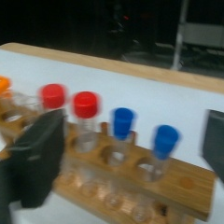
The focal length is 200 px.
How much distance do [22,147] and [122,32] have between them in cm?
206.5

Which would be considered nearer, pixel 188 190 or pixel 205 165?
pixel 188 190

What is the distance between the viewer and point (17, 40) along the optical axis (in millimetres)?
1581

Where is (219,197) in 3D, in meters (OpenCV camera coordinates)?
(0.116, 0.092, 0.217)

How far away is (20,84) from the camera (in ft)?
1.42

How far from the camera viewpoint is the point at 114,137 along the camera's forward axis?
147 millimetres

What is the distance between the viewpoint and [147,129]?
0.31 meters

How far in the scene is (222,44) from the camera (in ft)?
5.01

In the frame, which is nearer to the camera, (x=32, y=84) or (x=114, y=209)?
(x=114, y=209)

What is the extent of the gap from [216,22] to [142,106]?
169.8 cm

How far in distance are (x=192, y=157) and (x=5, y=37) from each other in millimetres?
1614

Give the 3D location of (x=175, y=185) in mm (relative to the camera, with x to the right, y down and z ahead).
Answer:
(43, 50, 137)

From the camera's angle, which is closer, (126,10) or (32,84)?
(32,84)

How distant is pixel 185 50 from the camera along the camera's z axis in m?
2.09

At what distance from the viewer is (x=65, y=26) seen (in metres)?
1.61

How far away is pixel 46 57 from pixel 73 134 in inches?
18.49

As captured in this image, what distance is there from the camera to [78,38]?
64.66 inches
